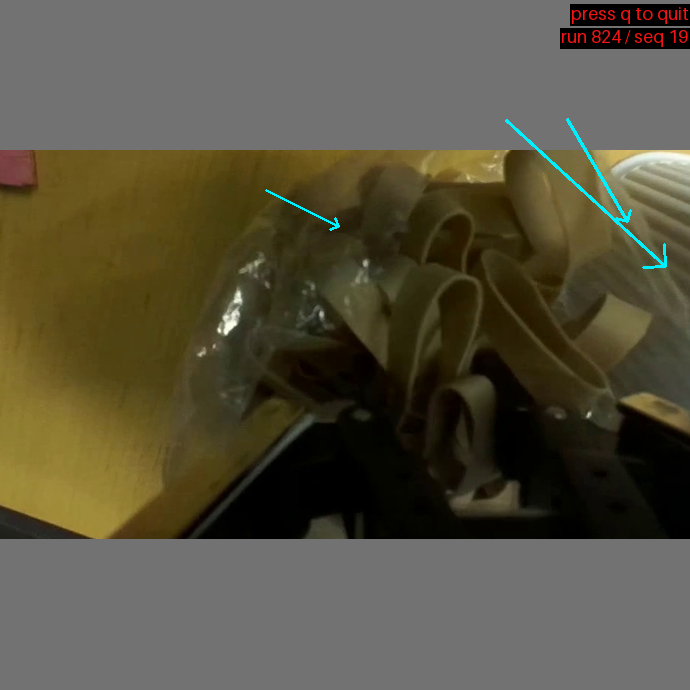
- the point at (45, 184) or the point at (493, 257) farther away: point at (45, 184)
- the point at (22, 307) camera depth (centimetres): 34
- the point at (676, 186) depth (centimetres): 21
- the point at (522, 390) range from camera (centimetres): 14
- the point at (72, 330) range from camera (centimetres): 34
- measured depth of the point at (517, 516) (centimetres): 9
